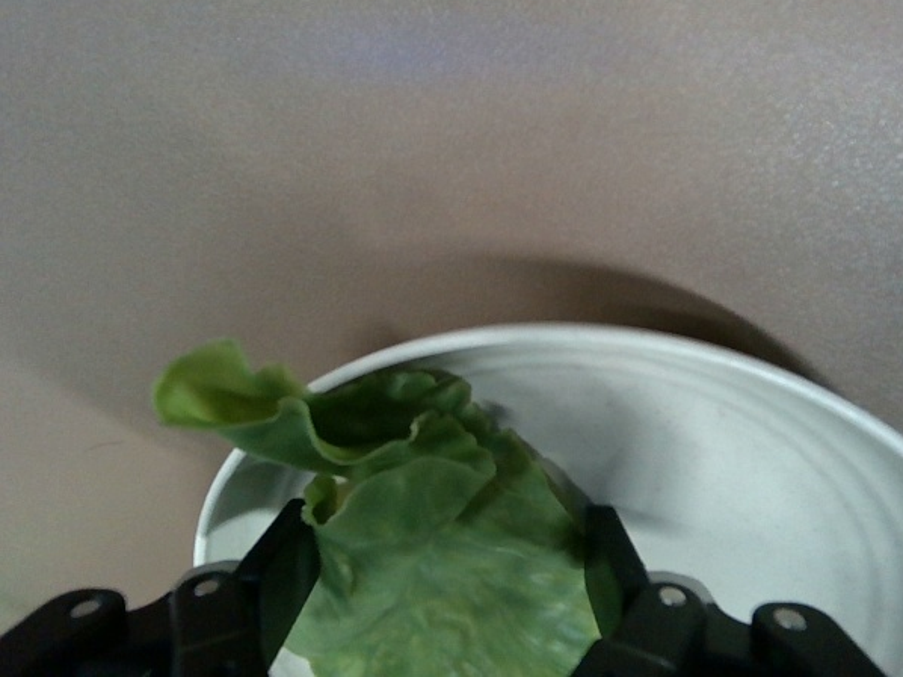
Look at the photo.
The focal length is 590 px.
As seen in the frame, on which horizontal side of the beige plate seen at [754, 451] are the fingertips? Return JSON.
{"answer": "left"}

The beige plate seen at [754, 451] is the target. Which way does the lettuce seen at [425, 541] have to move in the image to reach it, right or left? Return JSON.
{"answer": "right"}

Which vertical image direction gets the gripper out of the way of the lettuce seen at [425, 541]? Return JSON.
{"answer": "down"}

